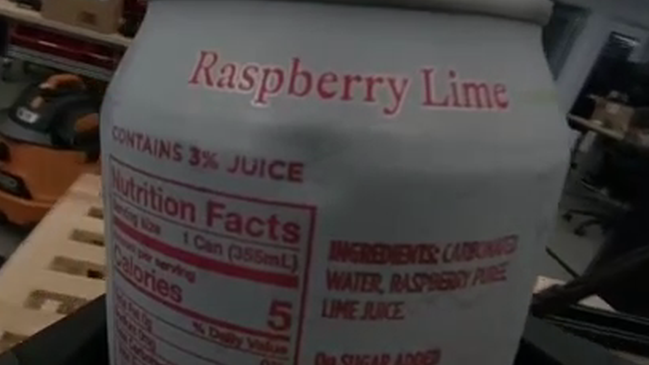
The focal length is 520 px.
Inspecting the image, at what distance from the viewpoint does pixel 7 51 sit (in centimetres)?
320.1

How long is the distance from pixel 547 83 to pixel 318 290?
0.120 ft

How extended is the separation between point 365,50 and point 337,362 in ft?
0.11

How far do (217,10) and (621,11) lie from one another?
227.33 inches

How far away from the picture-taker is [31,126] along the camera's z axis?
5.951ft

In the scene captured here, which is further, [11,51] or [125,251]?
[11,51]

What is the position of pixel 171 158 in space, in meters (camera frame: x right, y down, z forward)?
(-0.017, -0.003, 0.055)

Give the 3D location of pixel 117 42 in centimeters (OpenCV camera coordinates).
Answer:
(-95.1, -64.3, 231.2)

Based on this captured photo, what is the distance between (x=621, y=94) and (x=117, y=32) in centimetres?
452.0

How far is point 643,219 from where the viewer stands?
2.92 meters

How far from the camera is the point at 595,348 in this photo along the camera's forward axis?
8.2 cm

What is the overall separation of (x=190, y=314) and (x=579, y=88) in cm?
569.4

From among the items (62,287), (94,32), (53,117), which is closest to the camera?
(62,287)

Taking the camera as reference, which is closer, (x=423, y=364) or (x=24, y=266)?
(x=423, y=364)

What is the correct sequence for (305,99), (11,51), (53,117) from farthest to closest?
(11,51)
(53,117)
(305,99)

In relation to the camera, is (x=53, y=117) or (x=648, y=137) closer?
(x=53, y=117)

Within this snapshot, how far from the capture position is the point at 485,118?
0.06 meters

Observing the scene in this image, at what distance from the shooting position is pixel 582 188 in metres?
4.84

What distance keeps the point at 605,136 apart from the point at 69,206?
503.7cm

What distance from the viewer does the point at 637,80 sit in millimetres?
5031

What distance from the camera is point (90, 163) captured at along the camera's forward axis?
6.342 ft

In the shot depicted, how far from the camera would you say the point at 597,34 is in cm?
508.8

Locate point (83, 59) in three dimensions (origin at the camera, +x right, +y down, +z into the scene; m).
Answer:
(-1.575, -0.806, 3.263)
